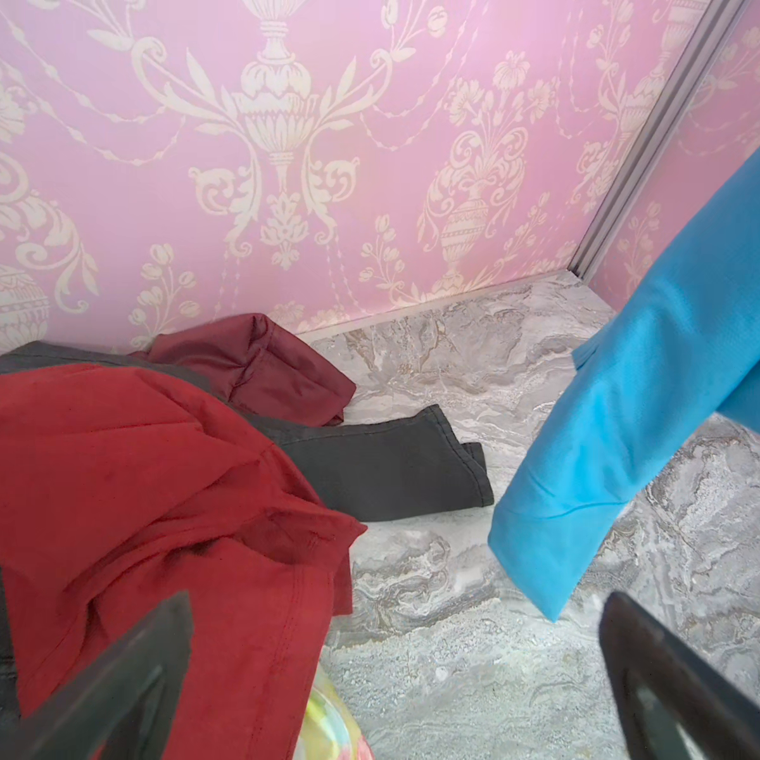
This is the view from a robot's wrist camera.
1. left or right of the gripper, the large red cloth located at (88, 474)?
left
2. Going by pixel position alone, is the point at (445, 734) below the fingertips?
Yes
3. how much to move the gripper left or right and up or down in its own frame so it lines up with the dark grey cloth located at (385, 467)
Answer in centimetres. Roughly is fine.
left 1; down 21
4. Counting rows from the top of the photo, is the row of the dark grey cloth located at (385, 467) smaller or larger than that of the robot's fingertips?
Smaller
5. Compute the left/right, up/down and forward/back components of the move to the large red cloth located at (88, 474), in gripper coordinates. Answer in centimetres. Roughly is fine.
left 19; down 9; forward 16
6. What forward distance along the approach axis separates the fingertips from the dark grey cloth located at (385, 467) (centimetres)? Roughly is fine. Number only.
32
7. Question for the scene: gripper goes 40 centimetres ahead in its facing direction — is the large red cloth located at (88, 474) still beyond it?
No
